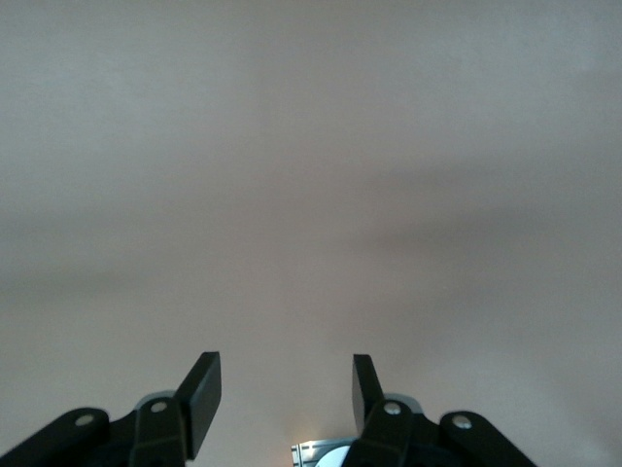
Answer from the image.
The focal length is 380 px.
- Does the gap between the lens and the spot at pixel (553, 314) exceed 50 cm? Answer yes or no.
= Yes.
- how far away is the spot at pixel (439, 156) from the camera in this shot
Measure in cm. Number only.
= 57.1
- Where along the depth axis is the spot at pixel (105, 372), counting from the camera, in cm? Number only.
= 64.4
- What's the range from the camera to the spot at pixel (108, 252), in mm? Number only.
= 579
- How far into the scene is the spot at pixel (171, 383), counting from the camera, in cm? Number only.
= 66.2
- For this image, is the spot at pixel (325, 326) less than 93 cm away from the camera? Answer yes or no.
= Yes.
